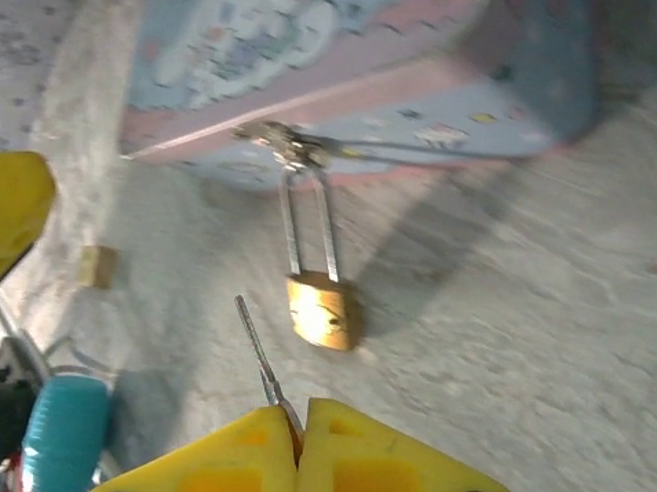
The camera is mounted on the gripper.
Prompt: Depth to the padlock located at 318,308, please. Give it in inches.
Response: Looks like 8.1 in.

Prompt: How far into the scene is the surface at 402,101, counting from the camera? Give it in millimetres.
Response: It's roughly 145 mm from the lens.

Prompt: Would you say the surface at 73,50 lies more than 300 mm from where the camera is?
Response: yes

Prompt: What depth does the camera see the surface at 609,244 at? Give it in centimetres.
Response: I'd say 15.9 cm.

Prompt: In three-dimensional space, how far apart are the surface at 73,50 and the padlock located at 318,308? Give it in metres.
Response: About 0.482 m.

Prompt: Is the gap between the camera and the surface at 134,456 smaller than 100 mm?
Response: no

